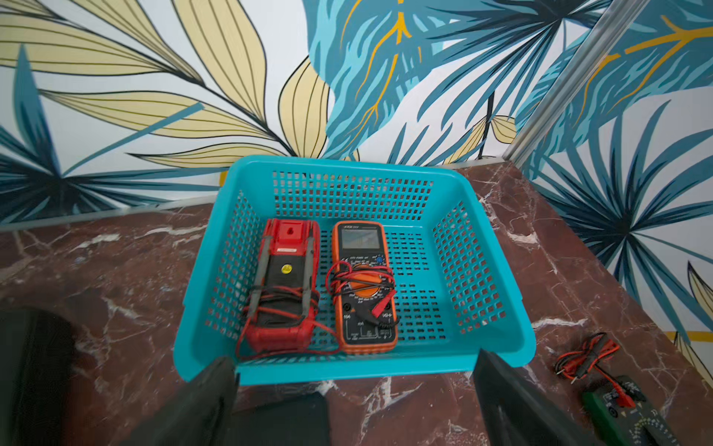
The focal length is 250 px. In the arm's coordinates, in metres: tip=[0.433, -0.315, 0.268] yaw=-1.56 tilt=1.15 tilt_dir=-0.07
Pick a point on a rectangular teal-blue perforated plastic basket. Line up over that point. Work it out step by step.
Rectangular teal-blue perforated plastic basket: at (349, 372)
Going straight down, the gripper lands at: (317, 408)
Error right in the picture ≈ 0.022 m
Error up in the picture ≈ 0.021 m
Picture right, in the arm's axes = (cos(yaw), sin(yaw)) = (cos(-1.56), sin(-1.56)) = (0.011, -1.000)
Picture up, in the arm's axes = (-sin(yaw), cos(yaw)) = (1.000, 0.011)
Move = error right × picture right + error up × picture up = 0.022 × (0.011, -1.000) + 0.021 × (1.000, 0.011) = (0.021, -0.022) m
New position = tip + move = (0.433, -0.315) + (0.021, -0.022) = (0.454, -0.337) m
Length of the move = √(0.021² + (-0.022)²) = 0.030 m
Lined up already (within 0.02 m)? 0.030 ≥ 0.02, so no
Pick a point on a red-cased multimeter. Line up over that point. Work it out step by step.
Red-cased multimeter: at (285, 285)
Going straight down, the gripper lands at: (317, 408)
Error right in the picture ≈ -0.051 m
Error up in the picture ≈ 0.114 m
Picture right, in the arm's axes = (cos(yaw), sin(yaw)) = (cos(-1.56), sin(-1.56)) = (0.011, -1.000)
Picture up, in the arm's axes = (-sin(yaw), cos(yaw)) = (1.000, 0.011)
Move = error right × picture right + error up × picture up = -0.051 × (0.011, -1.000) + 0.114 × (1.000, 0.011) = (0.113, 0.052) m
New position = tip + move = (0.433, -0.315) + (0.113, 0.052) = (0.546, -0.263) m
Length of the move = √(0.113² + 0.052²) = 0.124 m
Lined up already (within 0.02 m)? 0.124 ≥ 0.02, so no
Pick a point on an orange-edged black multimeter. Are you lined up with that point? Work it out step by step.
Orange-edged black multimeter: at (364, 285)
Going straight down, the gripper lands at: (317, 408)
Error right in the picture ≈ 0.048 m
Error up in the picture ≈ 0.123 m
Picture right, in the arm's axes = (cos(yaw), sin(yaw)) = (cos(-1.56), sin(-1.56)) = (0.011, -1.000)
Picture up, in the arm's axes = (-sin(yaw), cos(yaw)) = (1.000, 0.011)
Move = error right × picture right + error up × picture up = 0.048 × (0.011, -1.000) + 0.123 × (1.000, 0.011) = (0.124, -0.047) m
New position = tip + move = (0.433, -0.315) + (0.124, -0.047) = (0.557, -0.362) m
Length of the move = √(0.124² + (-0.047)²) = 0.133 m
Lined up (within 0.02 m)? 0.133 ≥ 0.02, so no
